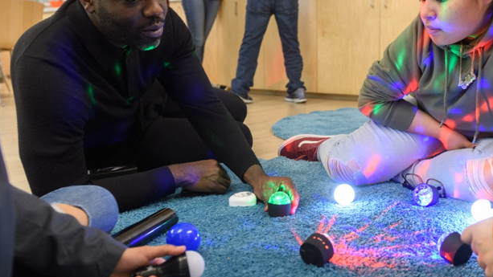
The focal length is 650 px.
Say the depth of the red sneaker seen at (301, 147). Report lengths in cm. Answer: 182.3 cm.
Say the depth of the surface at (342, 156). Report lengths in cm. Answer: 155.0 cm.
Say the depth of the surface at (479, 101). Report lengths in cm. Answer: 137.8 cm.
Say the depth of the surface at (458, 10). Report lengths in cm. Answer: 125.8 cm.
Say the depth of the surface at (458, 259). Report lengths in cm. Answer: 106.3 cm.
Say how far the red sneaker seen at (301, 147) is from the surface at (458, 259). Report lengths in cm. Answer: 82.4 cm.
